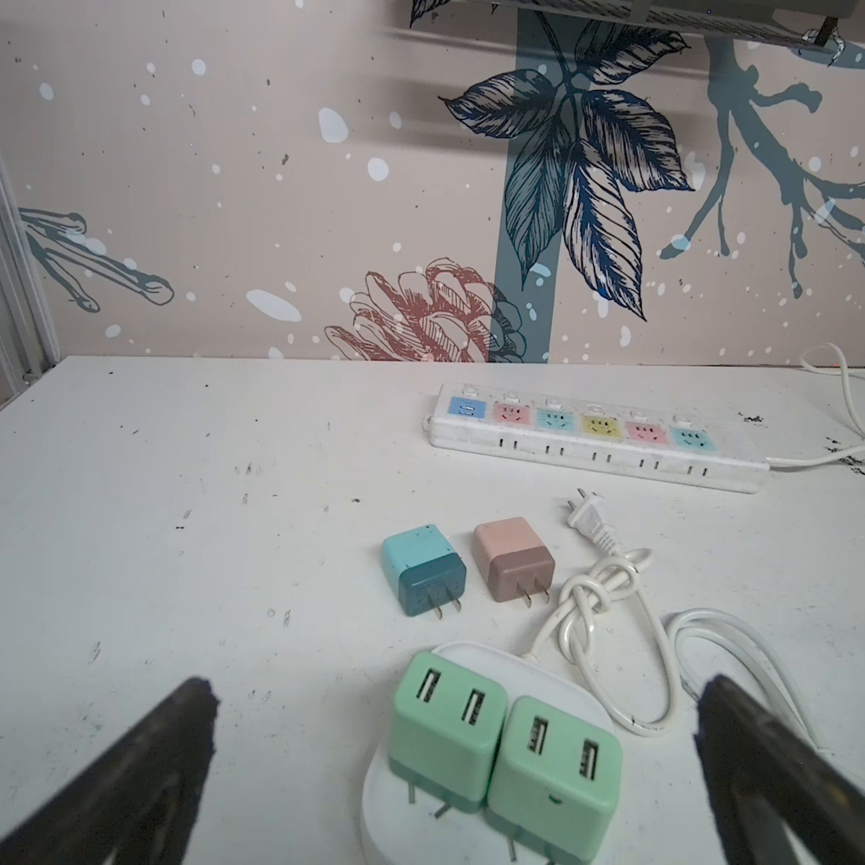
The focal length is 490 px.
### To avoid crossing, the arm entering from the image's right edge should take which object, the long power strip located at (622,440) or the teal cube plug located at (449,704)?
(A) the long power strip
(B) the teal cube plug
(A)

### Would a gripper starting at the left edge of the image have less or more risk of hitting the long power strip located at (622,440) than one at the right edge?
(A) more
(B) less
(B)

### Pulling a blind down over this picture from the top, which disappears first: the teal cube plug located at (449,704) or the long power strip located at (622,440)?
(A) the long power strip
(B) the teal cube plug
(A)

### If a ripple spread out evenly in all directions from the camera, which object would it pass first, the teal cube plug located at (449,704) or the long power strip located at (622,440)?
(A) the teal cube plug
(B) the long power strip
(A)

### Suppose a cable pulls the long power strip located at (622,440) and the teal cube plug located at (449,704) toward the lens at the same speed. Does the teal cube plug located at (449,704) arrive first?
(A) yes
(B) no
(A)

